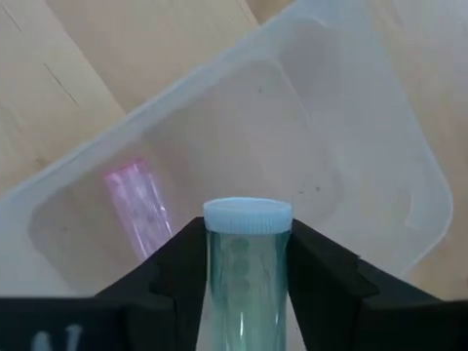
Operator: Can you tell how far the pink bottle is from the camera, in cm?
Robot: Approximately 17.2 centimetres.
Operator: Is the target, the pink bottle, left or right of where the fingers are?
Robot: Left.
